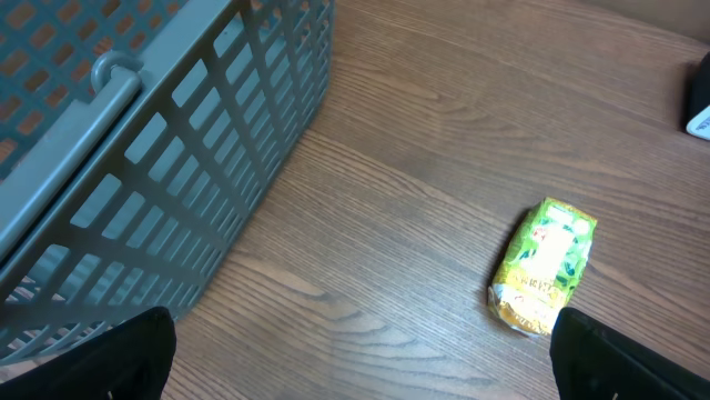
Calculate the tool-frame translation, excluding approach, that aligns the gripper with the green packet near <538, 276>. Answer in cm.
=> 17.6 cm to the right / 14.5 cm down.
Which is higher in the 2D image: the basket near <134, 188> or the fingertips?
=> The basket near <134, 188>.
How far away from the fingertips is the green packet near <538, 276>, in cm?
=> About 30.9 cm.
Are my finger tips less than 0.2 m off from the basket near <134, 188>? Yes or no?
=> Yes
